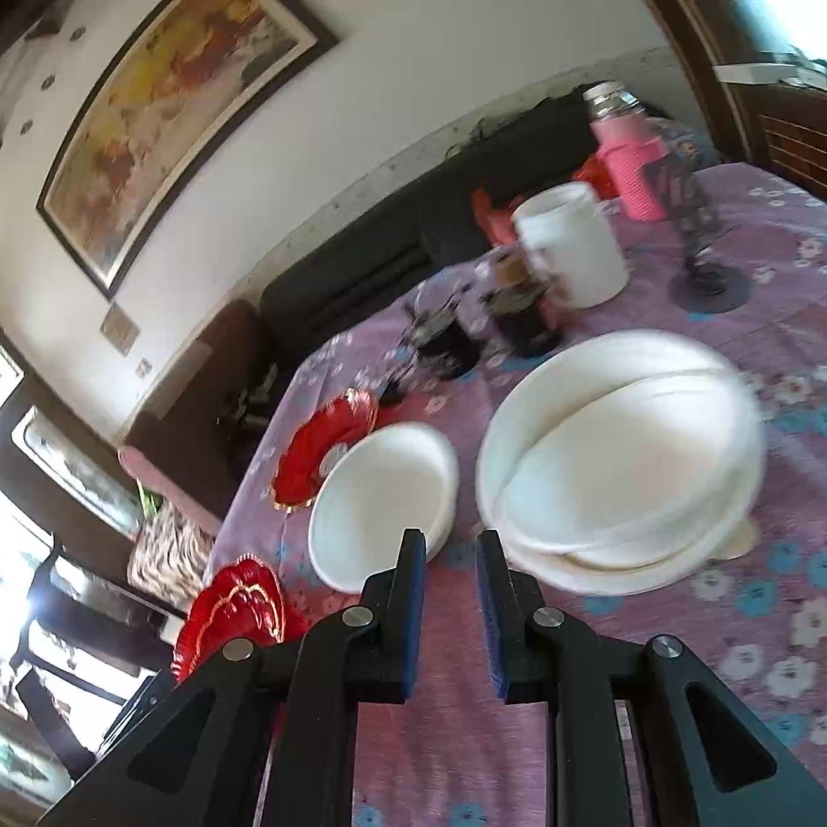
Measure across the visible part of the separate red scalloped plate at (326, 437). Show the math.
Actual span: about 16.4 cm
Edge pixels: (274, 503), (367, 390)
Span in the image = sqrt((367 - 274)^2 + (503 - 390)^2) = 146 px
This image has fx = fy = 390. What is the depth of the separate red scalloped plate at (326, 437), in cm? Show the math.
Depth = focal length * actual span / span in the image = 390 * 16.4 / 146 = 43.8 cm
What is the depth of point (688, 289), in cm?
28.7
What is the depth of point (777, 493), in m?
0.156
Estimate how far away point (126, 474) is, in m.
2.466
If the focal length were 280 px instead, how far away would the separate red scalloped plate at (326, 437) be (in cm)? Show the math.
Depth = focal length * actual span / span in the image = 280 * 16.4 / 146 = 31.5 cm
